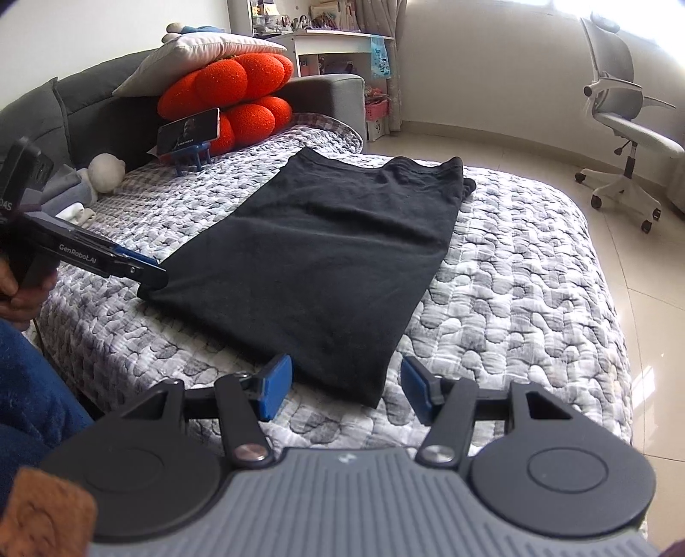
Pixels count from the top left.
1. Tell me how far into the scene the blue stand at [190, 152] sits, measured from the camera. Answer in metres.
0.569 metres
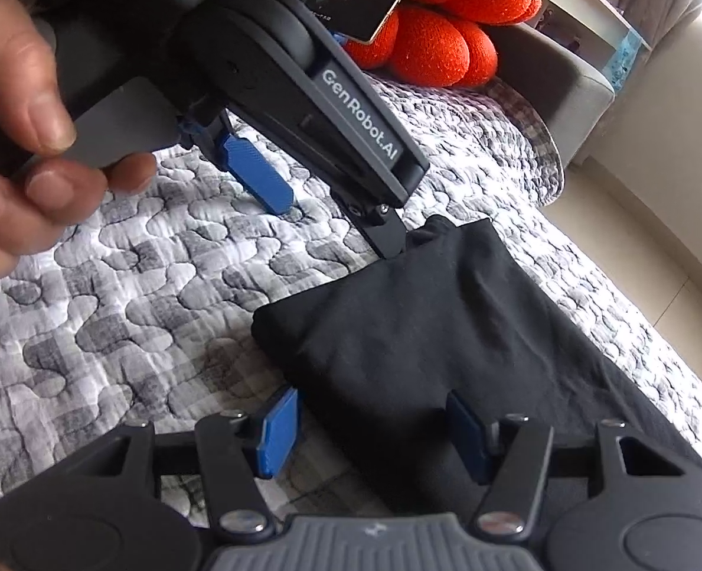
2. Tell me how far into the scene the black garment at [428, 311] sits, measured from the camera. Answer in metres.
0.202 metres
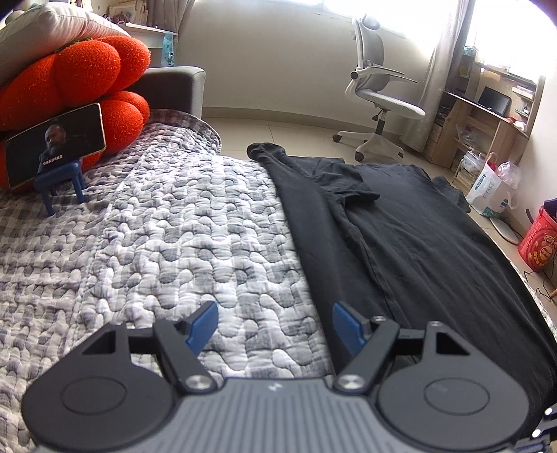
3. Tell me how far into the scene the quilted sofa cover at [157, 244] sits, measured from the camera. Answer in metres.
0.230 metres
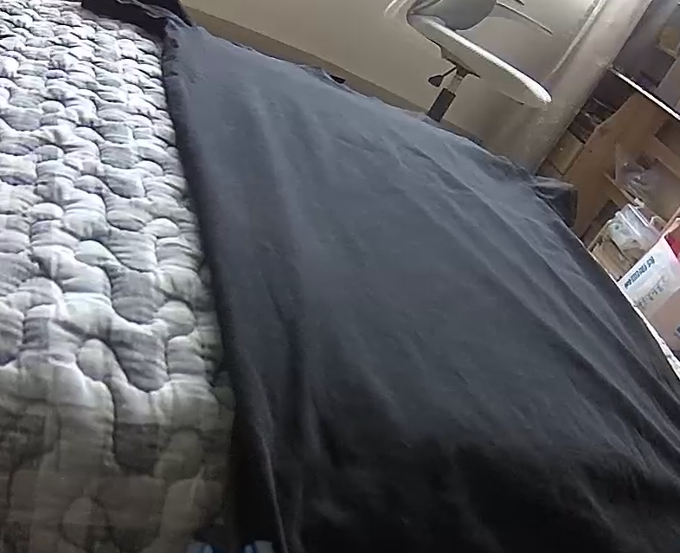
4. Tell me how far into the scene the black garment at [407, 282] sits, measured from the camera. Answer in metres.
0.323 metres
